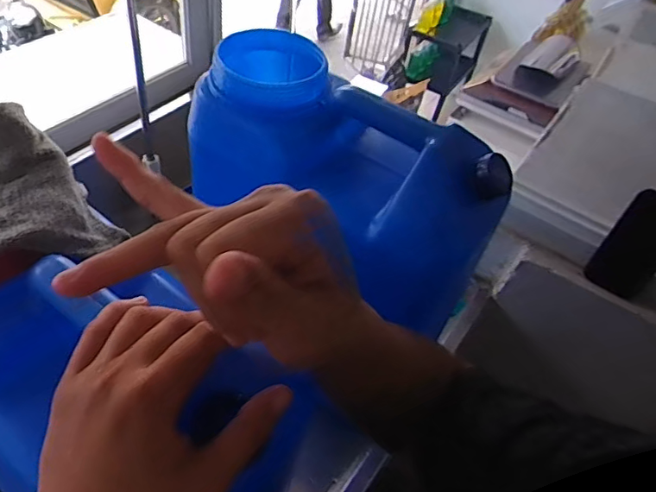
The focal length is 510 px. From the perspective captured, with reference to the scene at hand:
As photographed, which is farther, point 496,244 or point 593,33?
point 593,33

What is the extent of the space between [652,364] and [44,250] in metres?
0.773

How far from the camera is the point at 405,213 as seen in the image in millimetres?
457

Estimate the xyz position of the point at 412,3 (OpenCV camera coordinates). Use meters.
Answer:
(0.397, -1.160, 2.486)

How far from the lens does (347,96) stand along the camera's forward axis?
48.7cm

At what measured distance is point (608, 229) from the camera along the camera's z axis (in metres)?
0.751

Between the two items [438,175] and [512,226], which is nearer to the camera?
[438,175]

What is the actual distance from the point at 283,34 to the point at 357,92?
0.122 m

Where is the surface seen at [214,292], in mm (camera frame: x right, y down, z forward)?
(-36, 15, 161)

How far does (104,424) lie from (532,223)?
684mm

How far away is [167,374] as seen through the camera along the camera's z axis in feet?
0.780

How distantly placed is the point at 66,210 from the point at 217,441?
0.641 ft

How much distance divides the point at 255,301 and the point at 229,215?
0.042 m

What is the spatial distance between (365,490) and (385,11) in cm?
254.2

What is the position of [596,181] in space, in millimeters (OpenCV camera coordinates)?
(608, -146, 1213)

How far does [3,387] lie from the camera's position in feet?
1.029

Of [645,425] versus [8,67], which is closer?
[645,425]

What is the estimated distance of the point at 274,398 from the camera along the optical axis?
0.258 m

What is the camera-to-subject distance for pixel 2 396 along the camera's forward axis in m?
0.313

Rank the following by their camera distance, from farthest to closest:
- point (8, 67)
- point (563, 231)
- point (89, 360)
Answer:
1. point (8, 67)
2. point (563, 231)
3. point (89, 360)

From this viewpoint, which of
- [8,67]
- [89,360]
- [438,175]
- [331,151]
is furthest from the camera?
[8,67]

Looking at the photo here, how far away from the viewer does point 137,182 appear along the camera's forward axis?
0.745 ft

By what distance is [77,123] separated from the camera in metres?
0.899
